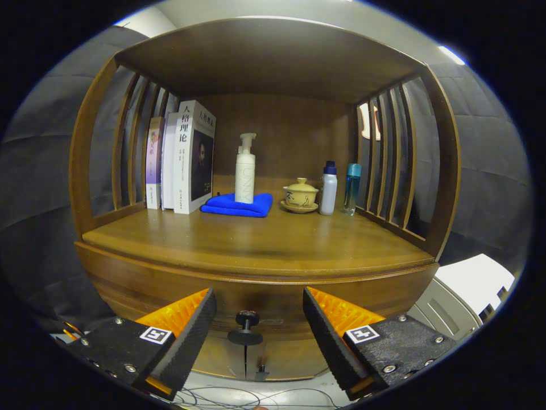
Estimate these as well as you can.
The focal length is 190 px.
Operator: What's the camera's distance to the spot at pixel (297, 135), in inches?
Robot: Approx. 18.8 inches.
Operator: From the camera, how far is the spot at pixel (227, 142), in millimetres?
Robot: Approx. 475 millimetres.
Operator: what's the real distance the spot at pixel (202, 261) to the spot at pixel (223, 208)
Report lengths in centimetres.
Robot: Approx. 19.1 centimetres.
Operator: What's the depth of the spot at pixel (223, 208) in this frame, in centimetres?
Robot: Approx. 35.7 centimetres.
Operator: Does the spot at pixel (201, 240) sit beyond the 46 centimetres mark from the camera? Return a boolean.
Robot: False
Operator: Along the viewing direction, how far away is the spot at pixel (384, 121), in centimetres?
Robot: Approx. 31.7 centimetres.
